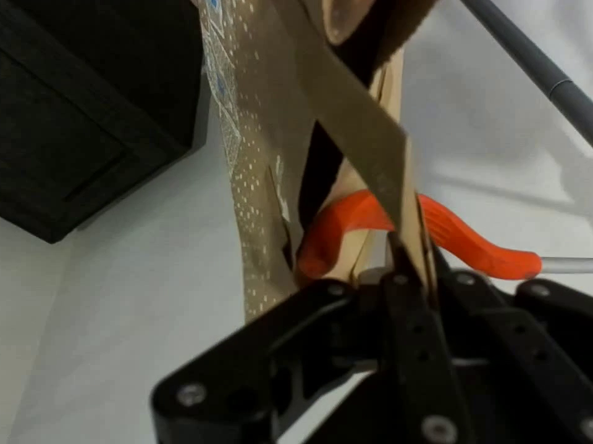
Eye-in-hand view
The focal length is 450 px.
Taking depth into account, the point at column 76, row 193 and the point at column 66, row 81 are 12 in apart.
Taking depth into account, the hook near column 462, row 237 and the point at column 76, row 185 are 42 in apart.
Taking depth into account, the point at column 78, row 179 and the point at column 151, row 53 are 14 in apart.
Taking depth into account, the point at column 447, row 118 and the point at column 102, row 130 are 28 in apart.
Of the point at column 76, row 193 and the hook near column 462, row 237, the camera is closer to the hook near column 462, row 237.
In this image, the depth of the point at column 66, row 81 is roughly 36 in.
